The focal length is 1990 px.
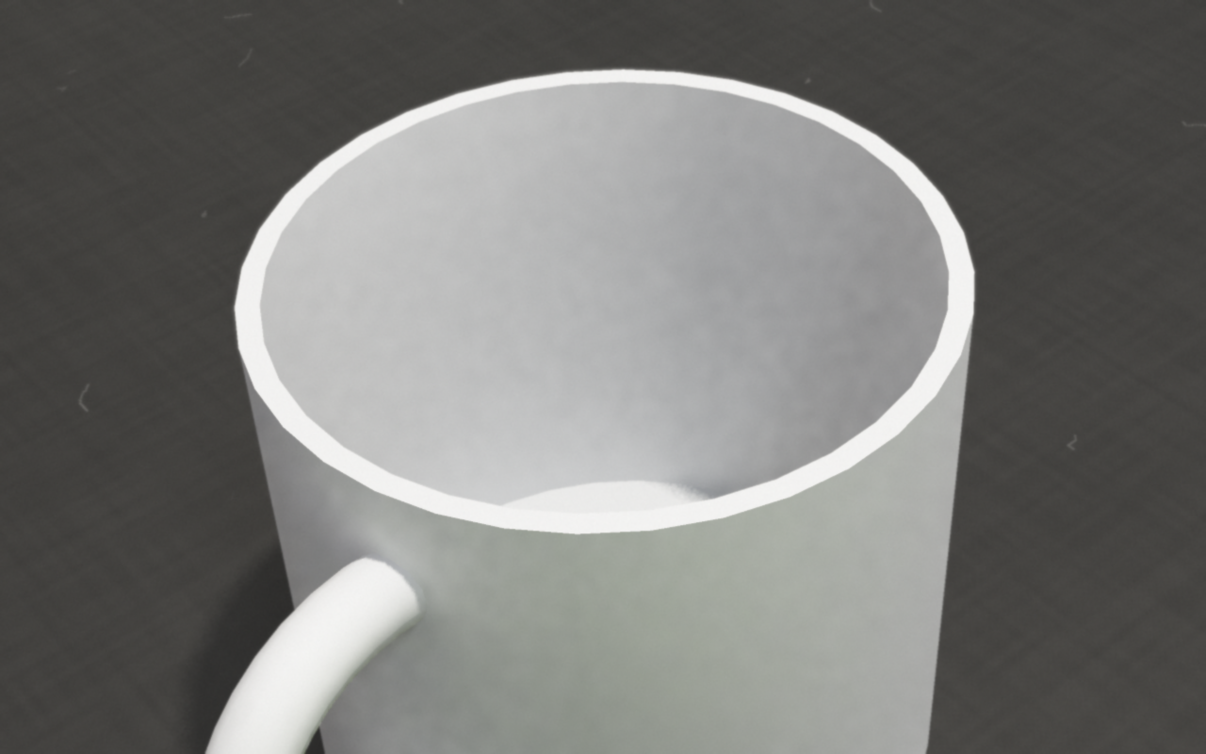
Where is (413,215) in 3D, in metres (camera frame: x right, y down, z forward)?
(-0.027, -0.023, 0.282)

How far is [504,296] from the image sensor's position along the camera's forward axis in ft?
0.985

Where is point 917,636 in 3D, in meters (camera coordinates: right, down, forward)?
(0.041, 0.034, 0.257)

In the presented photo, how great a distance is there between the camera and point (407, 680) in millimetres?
240

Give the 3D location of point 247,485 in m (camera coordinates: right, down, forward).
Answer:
(-0.061, 0.019, 0.339)

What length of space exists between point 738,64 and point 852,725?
212mm

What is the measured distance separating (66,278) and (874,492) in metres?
0.211

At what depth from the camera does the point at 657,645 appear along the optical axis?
225 mm

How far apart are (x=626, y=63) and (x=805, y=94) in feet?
0.133

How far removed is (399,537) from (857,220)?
86 millimetres

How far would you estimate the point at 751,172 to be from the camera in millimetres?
283

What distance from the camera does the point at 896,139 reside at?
16.08 inches

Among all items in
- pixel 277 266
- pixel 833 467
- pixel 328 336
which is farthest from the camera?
pixel 328 336

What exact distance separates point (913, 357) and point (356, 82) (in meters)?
0.199

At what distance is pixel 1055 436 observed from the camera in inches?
13.39

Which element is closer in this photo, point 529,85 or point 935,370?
point 935,370

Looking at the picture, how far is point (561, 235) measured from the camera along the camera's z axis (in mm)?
296

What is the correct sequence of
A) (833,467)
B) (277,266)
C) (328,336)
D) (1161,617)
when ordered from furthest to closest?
(1161,617), (328,336), (277,266), (833,467)

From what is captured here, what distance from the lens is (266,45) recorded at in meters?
0.446

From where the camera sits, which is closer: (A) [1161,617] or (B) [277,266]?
(B) [277,266]

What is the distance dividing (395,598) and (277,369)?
0.045m

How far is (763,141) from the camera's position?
0.912 ft

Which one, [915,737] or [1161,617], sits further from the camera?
[1161,617]
